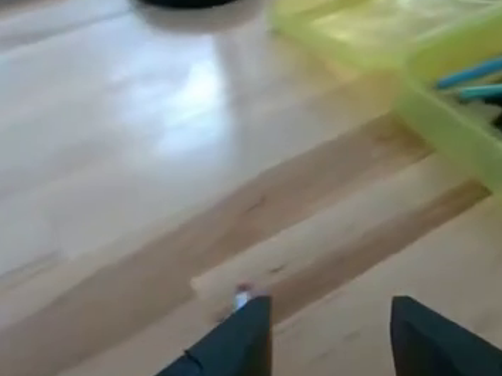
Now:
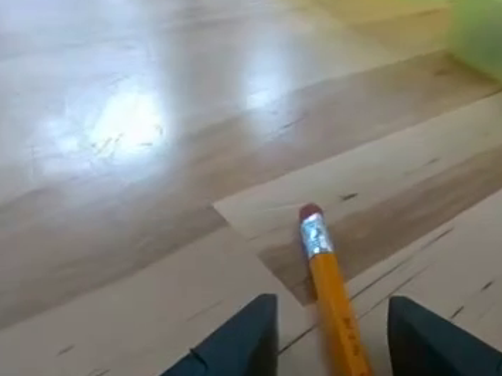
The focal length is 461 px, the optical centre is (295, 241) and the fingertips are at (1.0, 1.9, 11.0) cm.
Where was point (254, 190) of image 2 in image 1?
[218, 268]
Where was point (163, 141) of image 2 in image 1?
[168, 230]
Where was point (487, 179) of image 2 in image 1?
[382, 247]
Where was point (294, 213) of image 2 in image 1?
[233, 288]
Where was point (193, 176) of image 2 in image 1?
[182, 259]
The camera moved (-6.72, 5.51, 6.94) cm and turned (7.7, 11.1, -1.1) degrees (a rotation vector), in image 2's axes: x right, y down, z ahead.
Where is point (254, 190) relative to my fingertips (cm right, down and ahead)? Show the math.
Same point in image 1: (218, 268)
Lens distortion: small
Corrected for the turn = (218, 268) rotated by (-7.7, -11.1, 1.1) degrees = (118, 332)
Disparity in y = 332 - 190 = 142 px
Pixels from centre = 332 - 241 = 91 px
Depth = (focal length × move down - pixels from centre × move ahead) / disparity = (461 × 5.51 - 91 × 6.94) / 142 = (2540.11 - 631.54) / 142 = 1908.57 / 142 = 13.4 cm
Right of the camera = (x - centre x) × depth / focal length = (254 - 295) × 13.4 / 461 = -1.2 cm
Down from the camera = (y - centre y) × depth / focal length = (190 - 241) × 13.4 / 461 = -1.5 cm
Offset = (right, down, depth) - fingertips = (-1.2, -1.5, 13.4) - (1.0, 1.9, 11.0) = (-2.2, -3.4, 2.4) cm
Would the fingertips close on that exact spot? no
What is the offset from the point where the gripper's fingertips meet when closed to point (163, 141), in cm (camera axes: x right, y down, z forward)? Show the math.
Same point in image 1: (168, 230)
Lens distortion: small
Corrected for the turn = (168, 230) rotated by (-7.7, -11.1, 1.1) degrees = (64, 290)
Disparity in y = 290 - 141 = 149 px
Pixels from centre = 290 - 241 = 49 px
Depth = (focal length × move down - pixels from centre × move ahead) / disparity = (461 × 5.51 - 49 × 6.94) / 149 = (2540.11 - 340.06) / 149 = 2200.05 / 149 = 14.8 cm
Right of the camera = (x - centre x) × depth / focal length = (163 - 295) × 14.8 / 461 = -4.2 cm
Down from the camera = (y - centre y) × depth / focal length = (141 - 241) × 14.8 / 461 = -3.2 cm
Offset = (right, down, depth) - fingertips = (-4.2, -3.2, 14.8) - (1.0, 1.9, 11.0) = (-5.2, -5.1, 3.8) cm
Would the fingertips close on that exact spot? no
